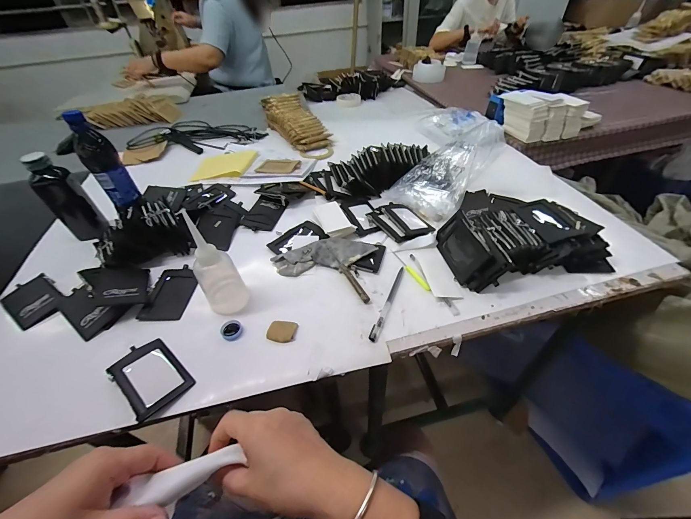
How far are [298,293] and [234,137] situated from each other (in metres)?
0.741

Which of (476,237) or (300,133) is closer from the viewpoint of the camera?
(476,237)

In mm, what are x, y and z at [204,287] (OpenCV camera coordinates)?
(-234, 47, 499)

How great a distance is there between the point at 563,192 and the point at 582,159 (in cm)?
34.8

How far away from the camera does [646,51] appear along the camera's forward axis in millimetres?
1350

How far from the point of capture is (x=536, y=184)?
0.733 meters

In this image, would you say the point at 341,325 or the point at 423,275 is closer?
the point at 341,325

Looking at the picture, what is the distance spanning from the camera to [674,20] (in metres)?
1.368

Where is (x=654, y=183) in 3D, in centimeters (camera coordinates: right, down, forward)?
(162.1, -39.8, 157.4)

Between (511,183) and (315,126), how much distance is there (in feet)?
1.924

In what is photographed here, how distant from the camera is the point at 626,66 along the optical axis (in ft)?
4.102

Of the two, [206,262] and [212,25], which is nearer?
[206,262]

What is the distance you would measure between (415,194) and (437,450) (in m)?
0.912

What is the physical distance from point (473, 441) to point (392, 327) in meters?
0.879

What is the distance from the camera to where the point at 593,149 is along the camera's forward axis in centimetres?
93.1

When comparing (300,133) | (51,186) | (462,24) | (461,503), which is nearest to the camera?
(51,186)

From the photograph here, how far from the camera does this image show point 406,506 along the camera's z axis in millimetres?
215

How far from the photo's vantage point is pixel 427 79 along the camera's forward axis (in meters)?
1.388

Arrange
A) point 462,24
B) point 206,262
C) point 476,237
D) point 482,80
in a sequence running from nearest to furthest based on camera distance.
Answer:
1. point 206,262
2. point 476,237
3. point 482,80
4. point 462,24

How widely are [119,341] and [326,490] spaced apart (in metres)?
0.445

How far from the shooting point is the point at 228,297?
1.686 feet

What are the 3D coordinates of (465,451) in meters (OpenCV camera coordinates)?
(0.421, 0.672, 1.051)

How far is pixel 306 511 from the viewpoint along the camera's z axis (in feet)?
0.693
